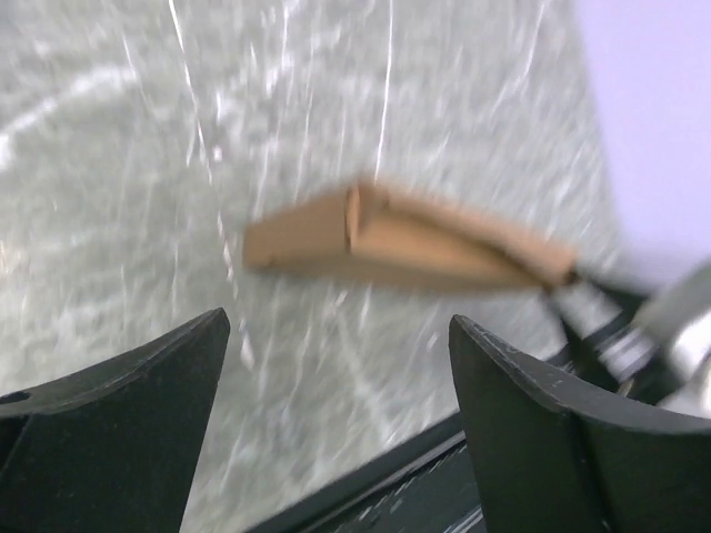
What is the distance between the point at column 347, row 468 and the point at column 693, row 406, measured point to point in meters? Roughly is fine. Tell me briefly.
About 0.26 m.
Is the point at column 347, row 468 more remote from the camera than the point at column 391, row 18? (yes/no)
no
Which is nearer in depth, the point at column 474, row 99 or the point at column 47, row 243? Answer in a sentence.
The point at column 47, row 243 is nearer the lens.
